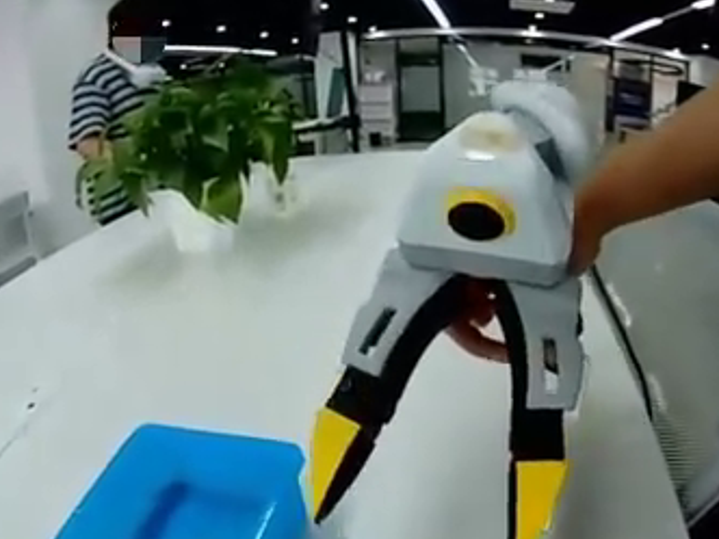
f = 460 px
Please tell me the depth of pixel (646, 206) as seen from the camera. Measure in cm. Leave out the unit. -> 24.2
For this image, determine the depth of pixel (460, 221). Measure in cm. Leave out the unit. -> 17.5
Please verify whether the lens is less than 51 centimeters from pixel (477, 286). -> Yes.
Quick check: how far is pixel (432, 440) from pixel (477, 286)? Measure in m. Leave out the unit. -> 0.144
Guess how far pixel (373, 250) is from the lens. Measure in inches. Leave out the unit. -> 27.7
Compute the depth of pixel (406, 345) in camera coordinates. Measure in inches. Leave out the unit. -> 8.1
